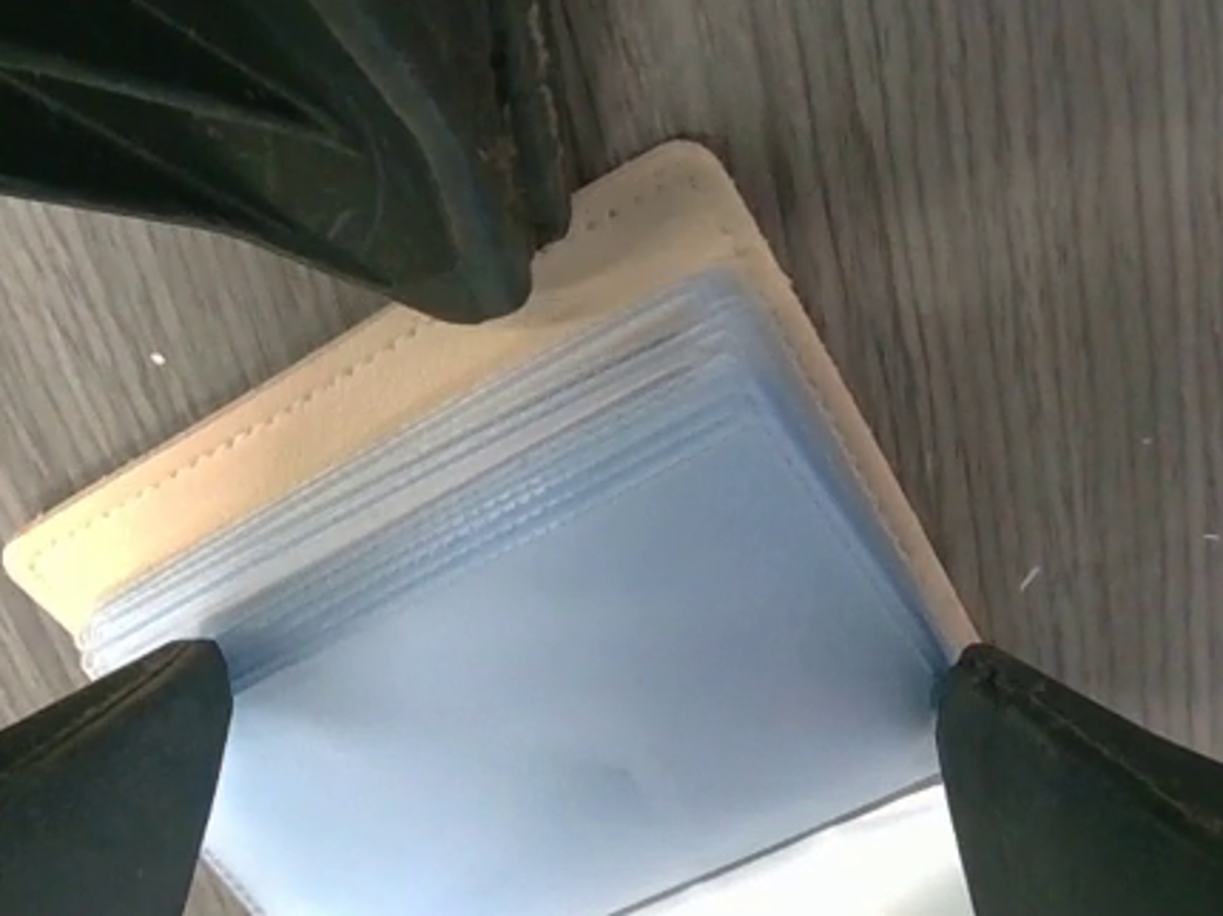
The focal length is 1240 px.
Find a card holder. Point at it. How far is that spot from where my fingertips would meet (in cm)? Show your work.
Where the fingertips would meet: at (571, 668), depth ≈ 14.9 cm
Card holder: at (556, 576), depth ≈ 13.9 cm
Forward = object depth - fingertip depth = 13.9 - 14.9 = -1.0 cm
Right of the fingertips ≈ -0.2 cm
Down from the fingertips ≈ -1.2 cm
Distance = √(forward² + right² + down²) = √((-1.0)² + (-0.2)² + (-1.2)²) = 1.6 cm
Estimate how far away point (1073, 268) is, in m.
0.136
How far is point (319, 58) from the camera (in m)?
0.089
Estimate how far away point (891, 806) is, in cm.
15.7
